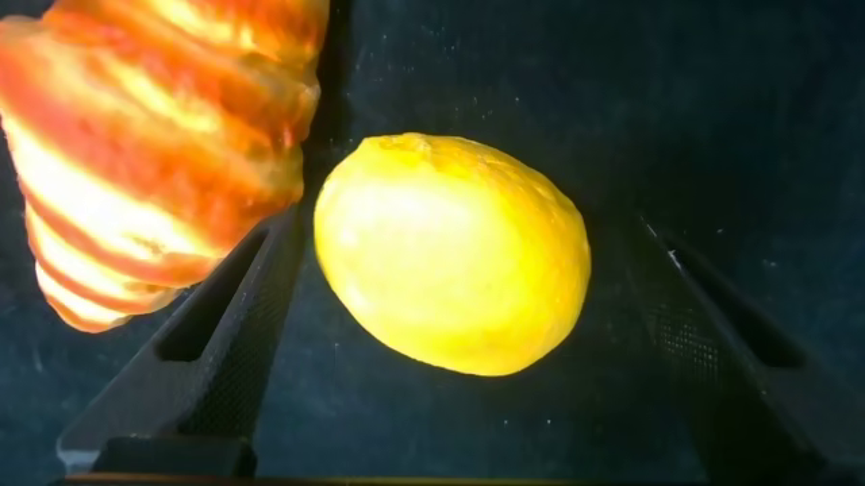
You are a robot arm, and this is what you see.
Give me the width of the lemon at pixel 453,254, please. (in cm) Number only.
7.4
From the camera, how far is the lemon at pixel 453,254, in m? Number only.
0.103
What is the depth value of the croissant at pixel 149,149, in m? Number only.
0.103
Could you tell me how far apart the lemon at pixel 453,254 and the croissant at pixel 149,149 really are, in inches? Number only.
3.0
